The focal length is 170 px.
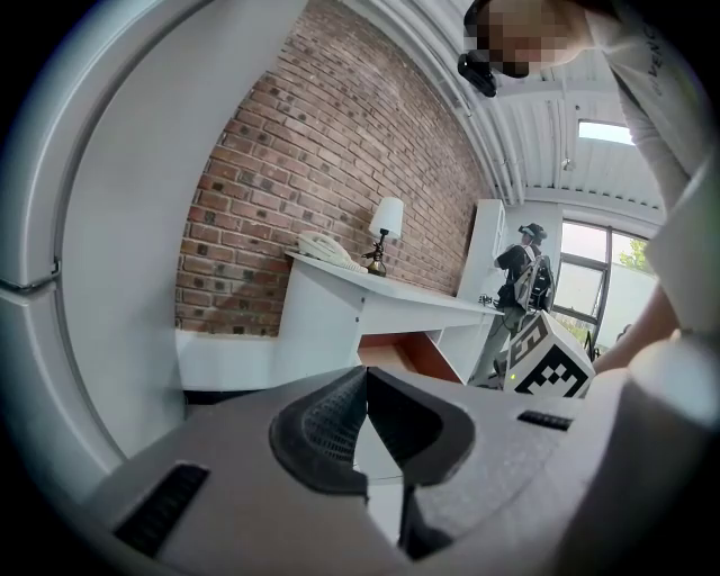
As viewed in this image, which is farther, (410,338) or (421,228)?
(421,228)

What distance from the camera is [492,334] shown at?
1.20 meters

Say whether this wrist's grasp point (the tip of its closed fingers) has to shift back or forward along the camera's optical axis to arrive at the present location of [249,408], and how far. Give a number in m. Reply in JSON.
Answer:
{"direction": "back", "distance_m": 0.053}

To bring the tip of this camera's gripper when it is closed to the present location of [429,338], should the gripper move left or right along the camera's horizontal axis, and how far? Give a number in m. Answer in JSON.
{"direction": "right", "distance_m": 0.187}

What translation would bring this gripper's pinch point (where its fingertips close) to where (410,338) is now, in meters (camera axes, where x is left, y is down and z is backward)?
(-0.144, 0.109, -0.405)

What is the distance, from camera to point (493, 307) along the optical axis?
1.49 m

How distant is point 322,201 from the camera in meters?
0.69

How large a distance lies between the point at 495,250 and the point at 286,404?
210.0 centimetres

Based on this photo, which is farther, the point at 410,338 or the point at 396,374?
the point at 410,338

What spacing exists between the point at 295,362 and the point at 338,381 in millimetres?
447

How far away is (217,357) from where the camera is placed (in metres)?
0.54

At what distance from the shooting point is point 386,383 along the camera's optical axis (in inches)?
3.45

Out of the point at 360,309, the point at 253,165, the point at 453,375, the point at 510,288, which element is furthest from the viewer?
the point at 510,288

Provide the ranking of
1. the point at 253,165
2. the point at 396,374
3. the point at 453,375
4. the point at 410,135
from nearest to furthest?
the point at 396,374
the point at 453,375
the point at 253,165
the point at 410,135

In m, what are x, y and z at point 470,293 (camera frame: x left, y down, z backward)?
(-1.115, 0.063, -1.573)

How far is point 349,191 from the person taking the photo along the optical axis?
0.75 meters

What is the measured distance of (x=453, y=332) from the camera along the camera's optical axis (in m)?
0.88

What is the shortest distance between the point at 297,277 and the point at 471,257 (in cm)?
176.1

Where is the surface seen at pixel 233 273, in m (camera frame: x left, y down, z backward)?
(0.485, -0.049, -0.552)

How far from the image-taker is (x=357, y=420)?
94 millimetres

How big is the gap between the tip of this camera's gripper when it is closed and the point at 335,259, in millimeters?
446

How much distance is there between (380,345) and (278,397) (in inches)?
17.35

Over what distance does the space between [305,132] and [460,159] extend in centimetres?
153.5

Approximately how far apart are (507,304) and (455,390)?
1.52 meters

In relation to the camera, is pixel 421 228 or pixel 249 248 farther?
pixel 421 228

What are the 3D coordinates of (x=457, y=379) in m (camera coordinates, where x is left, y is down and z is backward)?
(-0.245, 0.239, -0.373)

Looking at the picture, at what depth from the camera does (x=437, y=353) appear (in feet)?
1.43
